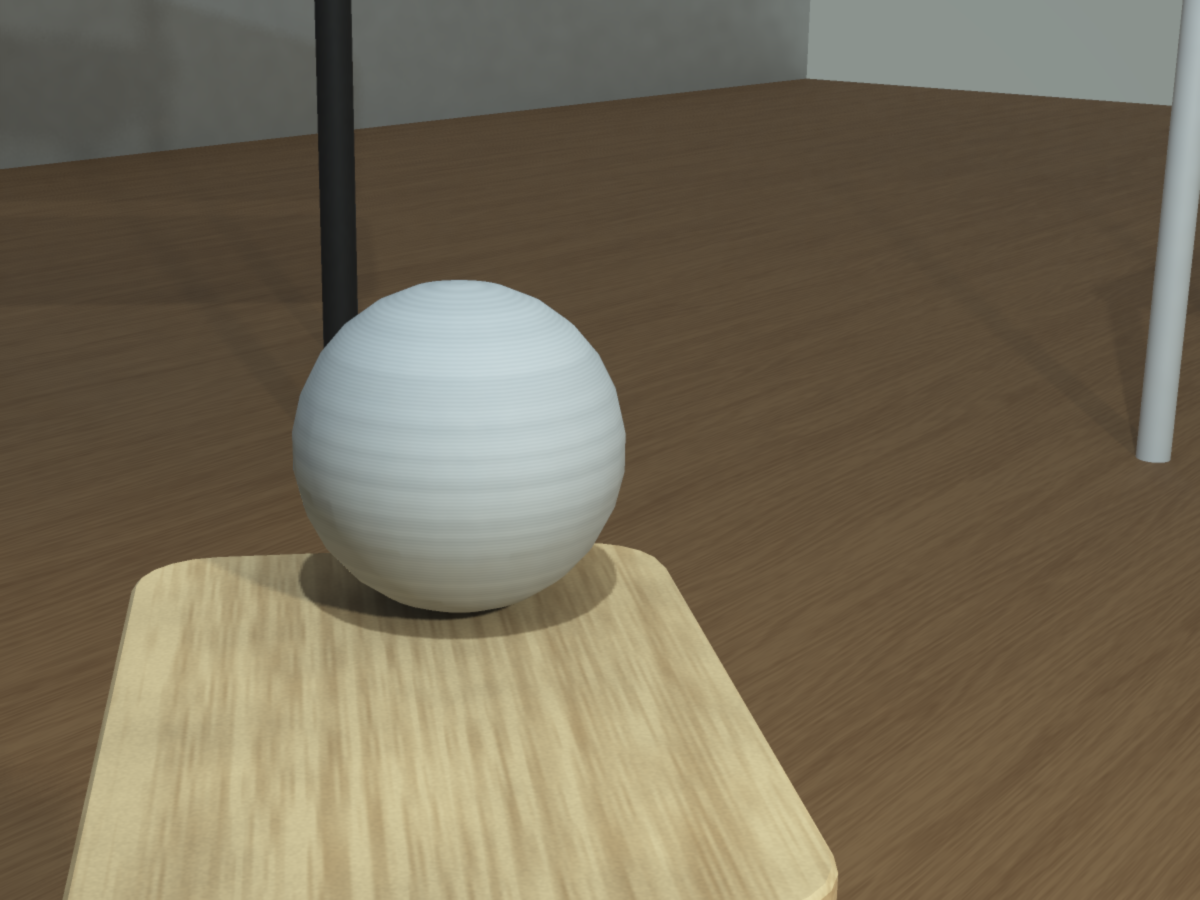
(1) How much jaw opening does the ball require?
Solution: To fit around the ball, the fingers should spread 6.4 cm.
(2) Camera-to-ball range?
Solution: The distance from the camera to the ball is 33.4 cm.
